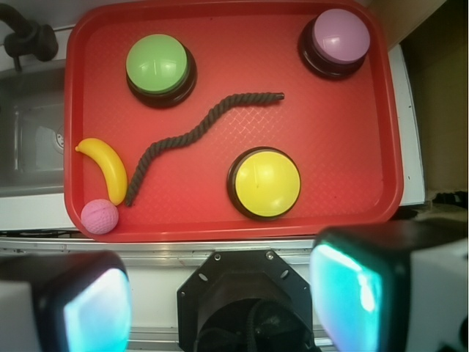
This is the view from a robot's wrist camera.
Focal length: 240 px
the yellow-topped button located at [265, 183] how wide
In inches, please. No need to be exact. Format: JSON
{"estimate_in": 3}
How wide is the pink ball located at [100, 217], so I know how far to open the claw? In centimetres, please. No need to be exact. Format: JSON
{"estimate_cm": 4}
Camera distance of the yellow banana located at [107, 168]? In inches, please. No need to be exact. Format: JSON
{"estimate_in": 11}
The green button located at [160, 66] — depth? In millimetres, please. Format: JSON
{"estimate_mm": 269}
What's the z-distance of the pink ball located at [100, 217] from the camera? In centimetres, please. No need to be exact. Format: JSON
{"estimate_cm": 26}
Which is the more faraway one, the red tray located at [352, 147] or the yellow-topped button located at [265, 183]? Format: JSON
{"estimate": "red tray"}
